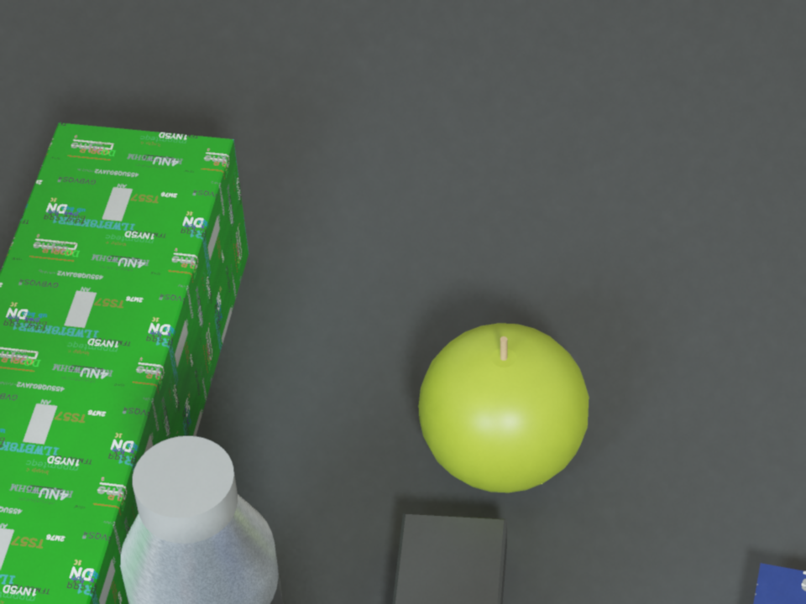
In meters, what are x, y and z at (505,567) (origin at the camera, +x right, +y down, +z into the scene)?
(0.036, 0.094, 0.766)

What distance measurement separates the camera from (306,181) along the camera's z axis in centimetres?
90.2

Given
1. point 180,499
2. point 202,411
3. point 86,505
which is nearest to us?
point 180,499

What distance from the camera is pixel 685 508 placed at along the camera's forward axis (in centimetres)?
78.5

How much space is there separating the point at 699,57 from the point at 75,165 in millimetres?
289

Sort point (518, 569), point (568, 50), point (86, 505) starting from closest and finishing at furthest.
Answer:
1. point (86, 505)
2. point (518, 569)
3. point (568, 50)

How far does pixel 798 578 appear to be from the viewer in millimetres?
746

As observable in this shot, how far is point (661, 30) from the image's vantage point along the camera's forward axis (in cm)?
95.6

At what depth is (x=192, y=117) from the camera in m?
0.930

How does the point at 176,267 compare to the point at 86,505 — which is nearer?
the point at 86,505

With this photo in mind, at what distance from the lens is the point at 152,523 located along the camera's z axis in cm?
63.5

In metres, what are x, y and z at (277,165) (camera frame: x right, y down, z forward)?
(-0.053, -0.058, 0.909)

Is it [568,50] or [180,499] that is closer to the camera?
[180,499]

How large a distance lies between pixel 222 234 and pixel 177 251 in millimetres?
40

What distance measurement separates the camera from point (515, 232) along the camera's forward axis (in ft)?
2.882

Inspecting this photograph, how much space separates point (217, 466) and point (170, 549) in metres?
0.029

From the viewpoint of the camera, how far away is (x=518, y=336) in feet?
2.525

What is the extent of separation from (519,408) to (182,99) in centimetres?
26.2

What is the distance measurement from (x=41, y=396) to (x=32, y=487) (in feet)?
0.128

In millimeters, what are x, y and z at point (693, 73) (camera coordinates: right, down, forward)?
(126, -99, 937)

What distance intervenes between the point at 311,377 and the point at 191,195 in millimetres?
85

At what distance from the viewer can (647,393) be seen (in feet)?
2.695
